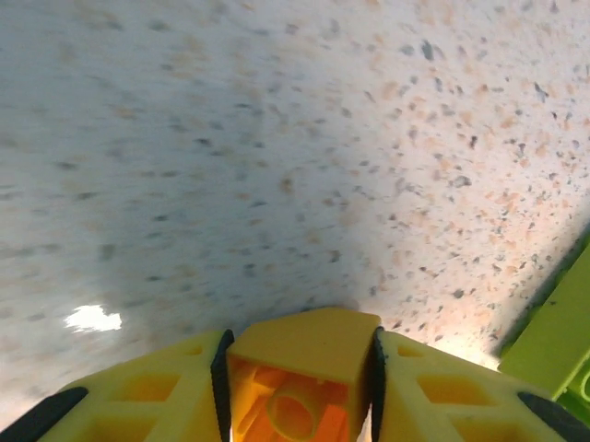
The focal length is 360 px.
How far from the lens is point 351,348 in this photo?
0.08 m

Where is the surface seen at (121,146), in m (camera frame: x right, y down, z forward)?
(-0.040, -0.017, 0.082)

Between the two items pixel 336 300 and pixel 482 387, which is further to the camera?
pixel 336 300

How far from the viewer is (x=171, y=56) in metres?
0.08

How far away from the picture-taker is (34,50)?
0.07m

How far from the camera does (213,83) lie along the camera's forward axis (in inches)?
3.30

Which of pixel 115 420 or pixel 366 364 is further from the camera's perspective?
pixel 366 364

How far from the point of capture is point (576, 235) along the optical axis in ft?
0.40

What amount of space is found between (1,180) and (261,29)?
0.221 feet

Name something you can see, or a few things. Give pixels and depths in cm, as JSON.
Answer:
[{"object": "orange lego", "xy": [304, 354], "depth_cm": 8.3}]

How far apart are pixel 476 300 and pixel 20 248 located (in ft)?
0.43

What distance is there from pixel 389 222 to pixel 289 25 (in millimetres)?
58

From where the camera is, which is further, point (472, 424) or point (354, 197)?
point (354, 197)

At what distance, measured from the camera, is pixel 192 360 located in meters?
0.07

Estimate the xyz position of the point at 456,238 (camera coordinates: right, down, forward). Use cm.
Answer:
(5.0, 0.6, 11.0)

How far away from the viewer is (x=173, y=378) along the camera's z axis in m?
0.07

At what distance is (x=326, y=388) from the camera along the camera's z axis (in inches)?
3.17

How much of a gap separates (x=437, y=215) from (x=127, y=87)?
0.292ft
